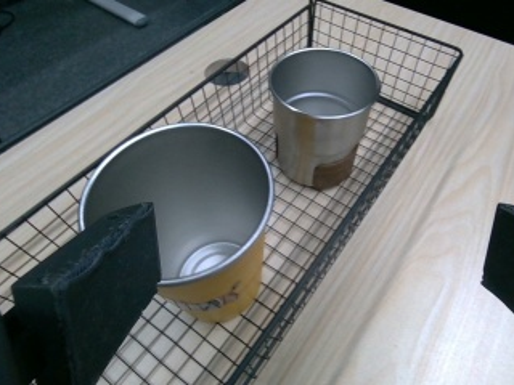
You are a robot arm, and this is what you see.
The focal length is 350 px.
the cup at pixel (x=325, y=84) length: 11 centimeters.
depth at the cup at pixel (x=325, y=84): 28 centimeters.
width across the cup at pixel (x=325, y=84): 7 centimeters.
